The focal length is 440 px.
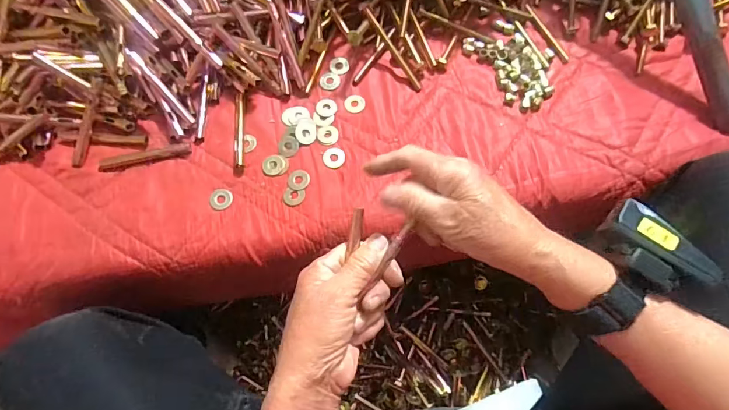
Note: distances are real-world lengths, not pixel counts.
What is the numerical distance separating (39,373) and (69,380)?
0.02 metres

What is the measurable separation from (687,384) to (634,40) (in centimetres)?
36.8

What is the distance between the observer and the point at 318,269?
0.33 meters

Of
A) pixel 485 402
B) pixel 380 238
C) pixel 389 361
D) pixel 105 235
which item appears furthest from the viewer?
pixel 389 361

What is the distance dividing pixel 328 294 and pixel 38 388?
229 millimetres

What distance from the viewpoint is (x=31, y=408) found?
1.041 feet

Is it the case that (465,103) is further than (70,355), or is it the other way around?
(465,103)

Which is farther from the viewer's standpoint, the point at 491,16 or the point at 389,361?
the point at 389,361

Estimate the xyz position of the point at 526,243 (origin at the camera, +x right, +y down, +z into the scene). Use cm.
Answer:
(10.9, 2.6, 29.4)

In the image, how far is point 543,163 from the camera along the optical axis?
42.5cm

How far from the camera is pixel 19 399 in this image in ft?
1.03

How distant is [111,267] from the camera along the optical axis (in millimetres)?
408

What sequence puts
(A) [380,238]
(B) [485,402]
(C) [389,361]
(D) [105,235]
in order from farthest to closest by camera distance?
(C) [389,361]
(B) [485,402]
(D) [105,235]
(A) [380,238]

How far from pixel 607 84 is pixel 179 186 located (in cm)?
44.9

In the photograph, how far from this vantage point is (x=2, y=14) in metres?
0.45

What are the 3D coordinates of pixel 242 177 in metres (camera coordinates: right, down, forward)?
(-0.121, -0.028, 0.435)

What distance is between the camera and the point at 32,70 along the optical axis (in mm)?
438

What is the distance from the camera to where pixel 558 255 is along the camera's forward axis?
29.1 centimetres

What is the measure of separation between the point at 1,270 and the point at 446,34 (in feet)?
1.66

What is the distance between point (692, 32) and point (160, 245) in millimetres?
538

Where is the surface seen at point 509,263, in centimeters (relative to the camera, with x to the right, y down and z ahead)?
(10.0, 4.0, 30.0)

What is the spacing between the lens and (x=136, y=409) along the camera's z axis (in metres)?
0.35

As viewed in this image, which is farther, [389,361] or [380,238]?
[389,361]
